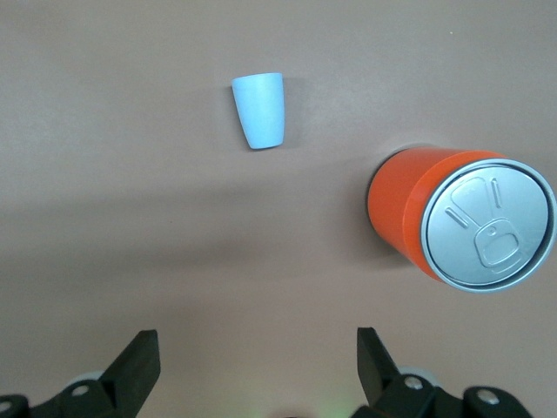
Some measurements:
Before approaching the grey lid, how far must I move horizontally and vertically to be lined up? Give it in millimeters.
Slide 259 mm right and 18 mm up.
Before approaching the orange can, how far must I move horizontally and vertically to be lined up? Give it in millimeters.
Slide 234 mm right and 27 mm up.
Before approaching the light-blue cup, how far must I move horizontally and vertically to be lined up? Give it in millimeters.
Slide 19 mm left and 192 mm up.
